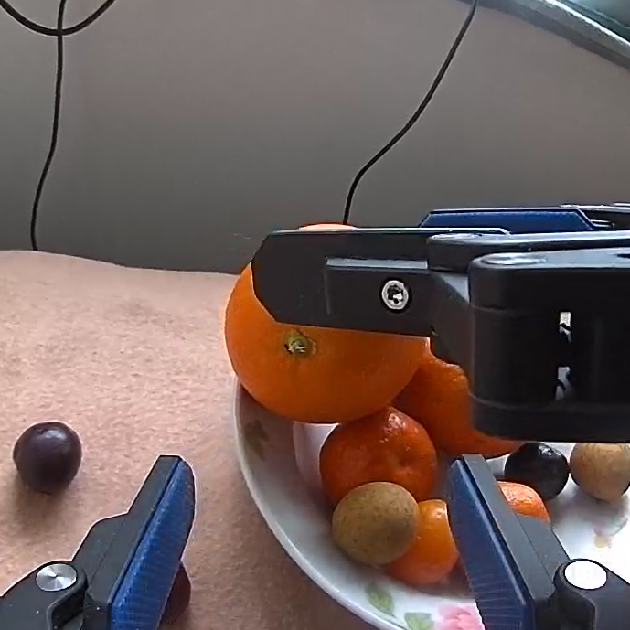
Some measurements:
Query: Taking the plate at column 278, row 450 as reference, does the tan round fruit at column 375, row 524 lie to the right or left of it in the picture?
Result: right
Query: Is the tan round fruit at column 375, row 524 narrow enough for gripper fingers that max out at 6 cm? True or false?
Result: true
